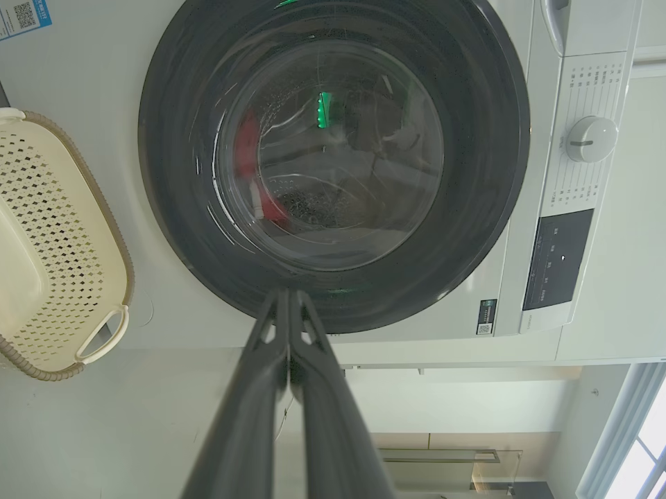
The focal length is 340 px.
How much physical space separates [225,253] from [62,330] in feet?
0.835

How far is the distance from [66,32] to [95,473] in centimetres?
70.9

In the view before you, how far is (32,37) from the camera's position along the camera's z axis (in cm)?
36.5

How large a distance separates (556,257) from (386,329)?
0.825ft

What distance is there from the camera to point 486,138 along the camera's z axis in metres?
0.414

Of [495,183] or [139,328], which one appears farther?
[139,328]

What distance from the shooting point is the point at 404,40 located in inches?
15.67

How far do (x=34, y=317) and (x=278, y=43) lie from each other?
0.515 m

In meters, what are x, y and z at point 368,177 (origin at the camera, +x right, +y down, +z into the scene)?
(0.049, -0.101, 0.494)

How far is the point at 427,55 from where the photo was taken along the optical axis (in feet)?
1.308

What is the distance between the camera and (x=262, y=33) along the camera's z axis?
396 mm

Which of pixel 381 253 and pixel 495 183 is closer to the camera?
pixel 495 183

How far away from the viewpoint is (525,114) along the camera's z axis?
0.386 m

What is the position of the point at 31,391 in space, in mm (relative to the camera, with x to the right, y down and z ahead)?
(-463, 219, 451)

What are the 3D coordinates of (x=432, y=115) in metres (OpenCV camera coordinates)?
(0.121, -0.164, 0.436)

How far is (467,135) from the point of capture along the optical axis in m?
0.421

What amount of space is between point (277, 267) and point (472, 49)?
0.364 meters

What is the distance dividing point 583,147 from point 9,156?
2.207ft

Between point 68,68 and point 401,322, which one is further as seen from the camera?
point 401,322

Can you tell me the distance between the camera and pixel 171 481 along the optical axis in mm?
792

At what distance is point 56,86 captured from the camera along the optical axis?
1.270 ft
